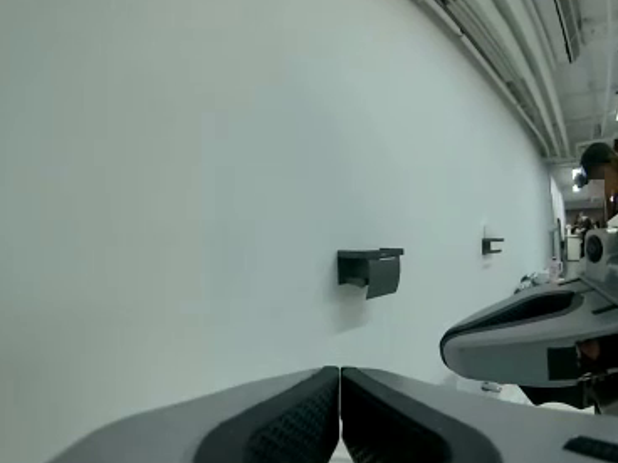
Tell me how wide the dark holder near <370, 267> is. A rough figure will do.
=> 7in
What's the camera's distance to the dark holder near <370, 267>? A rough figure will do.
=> 25in
